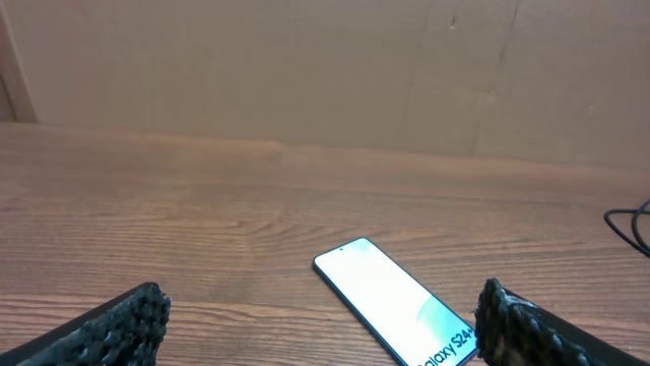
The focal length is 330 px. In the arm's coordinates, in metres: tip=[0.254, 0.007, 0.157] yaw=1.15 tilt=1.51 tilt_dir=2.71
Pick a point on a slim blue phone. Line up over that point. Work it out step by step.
Slim blue phone: pixel (425, 336)
Spot straight below the gripper: below the picture
Gap right in the picture ≈ 0.101 m
Gap up in the picture ≈ 0.111 m
Picture right, in the arm's axes = (cos(yaw), sin(yaw)) = (cos(1.15), sin(1.15)) = (0.408, 0.913)
Picture up, in the arm's axes = (-sin(yaw), cos(yaw)) = (-0.913, 0.408)
Move = gap right × picture right + gap up × picture up = 0.101 × (0.408, 0.913) + 0.111 × (-0.913, 0.408) = (-0.060, 0.138) m
New position = tip + move = (0.254, 0.007) + (-0.060, 0.138) = (0.194, 0.145) m
Distance to move = √((-0.060)² + 0.138²) = 0.150 m
Lined up before moving (within 0.02 m)? 0.150 ≥ 0.02, so no
